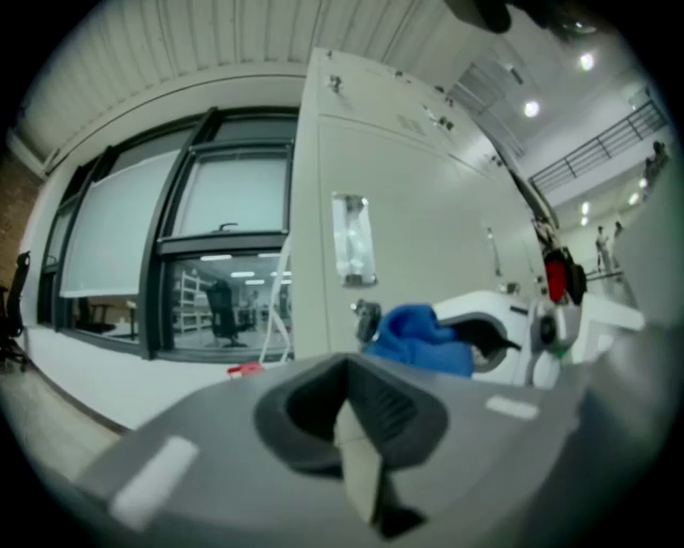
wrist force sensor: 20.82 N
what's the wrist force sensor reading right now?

the wrist force sensor reads 20.82 N.

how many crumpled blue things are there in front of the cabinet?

just one

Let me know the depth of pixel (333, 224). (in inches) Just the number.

6.4

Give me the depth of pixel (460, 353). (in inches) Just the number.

3.7

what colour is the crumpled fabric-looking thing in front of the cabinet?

it's blue.

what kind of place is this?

an indoor office or lab space

